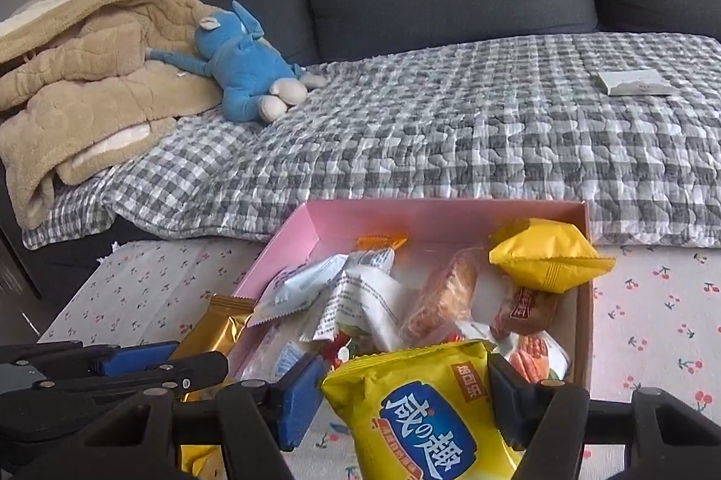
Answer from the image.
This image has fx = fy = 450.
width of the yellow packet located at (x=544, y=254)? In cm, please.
4.3 centimeters
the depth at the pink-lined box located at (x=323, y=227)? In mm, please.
417 millimeters
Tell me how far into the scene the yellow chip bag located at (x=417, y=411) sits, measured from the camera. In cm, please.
11.8 centimeters
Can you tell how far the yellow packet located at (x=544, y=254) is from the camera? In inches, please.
9.8 inches
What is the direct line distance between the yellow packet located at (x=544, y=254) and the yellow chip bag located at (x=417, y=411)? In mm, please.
159 millimeters
